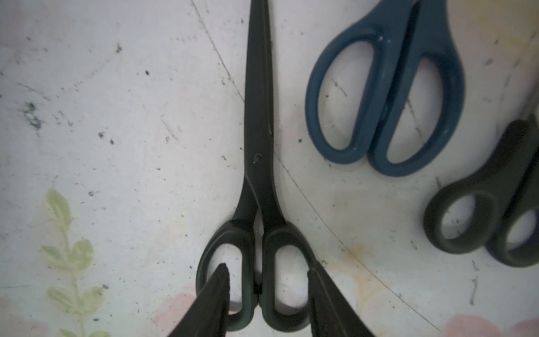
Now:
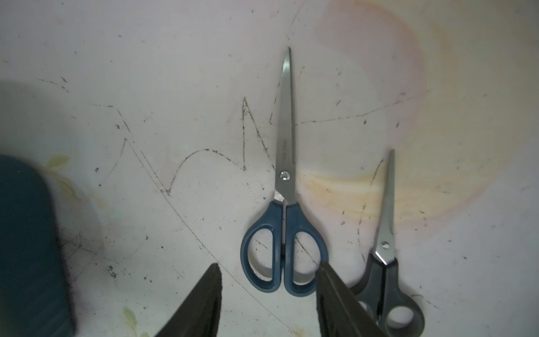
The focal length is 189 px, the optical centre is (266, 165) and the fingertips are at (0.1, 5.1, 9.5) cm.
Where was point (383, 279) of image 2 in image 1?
[534, 158]
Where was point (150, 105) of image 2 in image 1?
out of view
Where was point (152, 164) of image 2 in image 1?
out of view
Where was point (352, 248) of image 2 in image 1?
[487, 111]
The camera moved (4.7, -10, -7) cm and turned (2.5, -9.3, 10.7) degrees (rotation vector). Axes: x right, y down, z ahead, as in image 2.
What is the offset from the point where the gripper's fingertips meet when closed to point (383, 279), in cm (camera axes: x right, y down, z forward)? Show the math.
Same point in image 1: (534, 158)
Lens distortion: small
Corrected for the turn = (534, 158) rotated by (-2.5, 9.3, -10.7) degrees = (644, 97)
Shift in x = 644 - 383 = 261 px
Pixels from centre = 644 - 266 = 378 px
Depth = (focal length * move right - pixels from centre * move ahead) / shift = (189 * 4.7 - 378 * (-7)) / 261 = (888.3 - (-2646)) / 261 = 3534.3 / 261 = 13.5 cm
Right of the camera ~ 8.3 cm
Down from the camera ~ 7.6 cm
Offset = (right, down, depth) - fingertips = (8.3, 7.6, 13.5) - (0.1, 5.1, 9.5) = (8.2, 2.5, 4.0) cm
If I closed now, would that point be between the fingertips? no
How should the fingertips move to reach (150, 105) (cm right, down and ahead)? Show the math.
Same point in image 1: out of view, so can't triangulate
Estimated depth ~ 15.1 cm
Right of the camera ~ -9.3 cm
Down from the camera ~ -4.4 cm
Offset = (right, down, depth) - fingertips = (-9.3, -4.4, 15.1) - (0.1, 5.1, 9.5) = (-9.4, -9.5, 5.6) cm
If I closed now, would that point be between the fingertips? no
